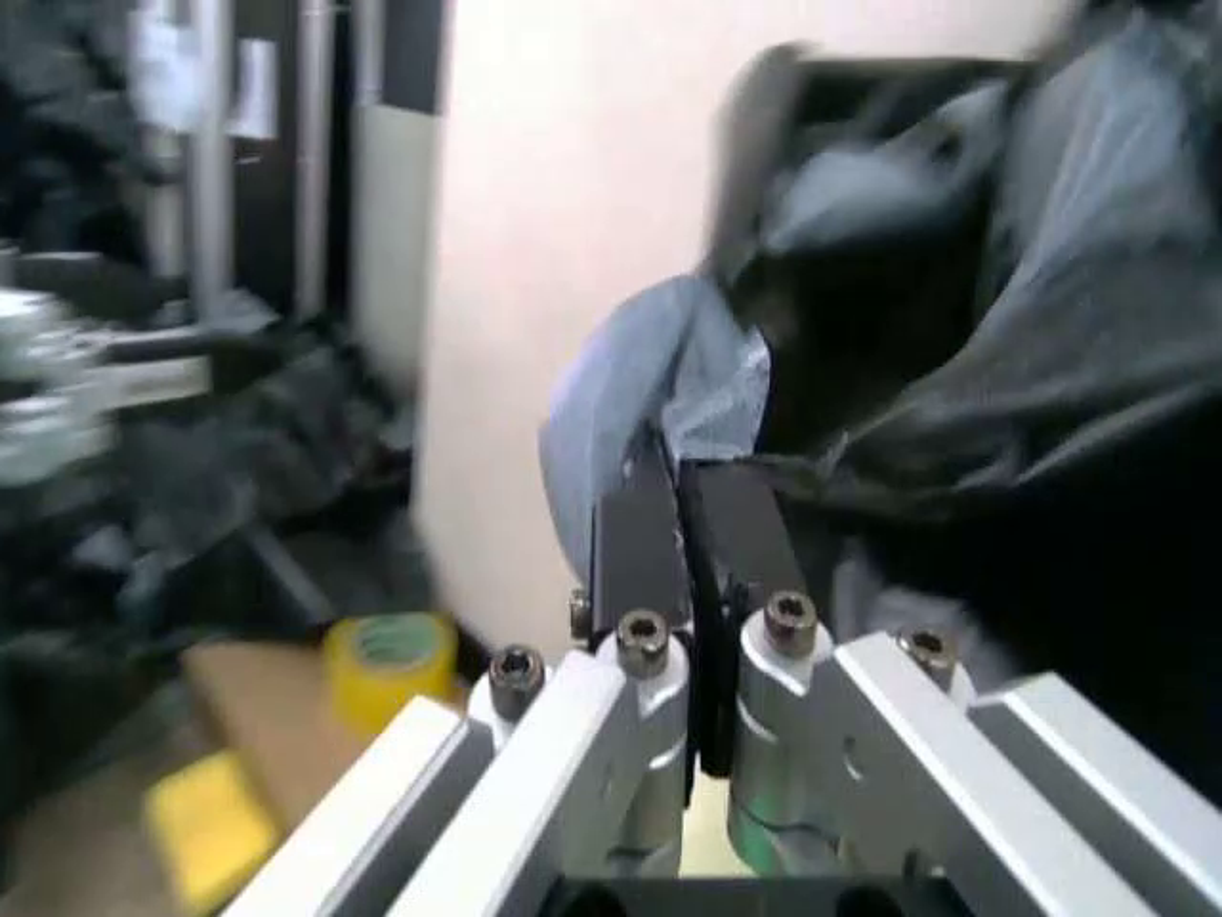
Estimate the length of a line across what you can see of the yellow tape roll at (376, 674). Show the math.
Physical size ≈ 11.9 cm
Endpoints: (329, 681), (454, 665)
Size in pixels = √((454 - 329)² + (681 - 665)²) = 126 px
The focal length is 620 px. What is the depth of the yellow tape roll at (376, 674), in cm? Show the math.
Distance = focal length × physical size / size in pixels = 620 × 11.9 / 126 = 58.6 cm
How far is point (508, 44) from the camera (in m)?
0.641
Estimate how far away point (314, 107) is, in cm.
101.2
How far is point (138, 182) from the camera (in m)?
0.849
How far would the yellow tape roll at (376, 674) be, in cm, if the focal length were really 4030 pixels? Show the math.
Distance = focal length × physical size / size in pixels = 4030 × 11.9 / 126 = 380.6 cm
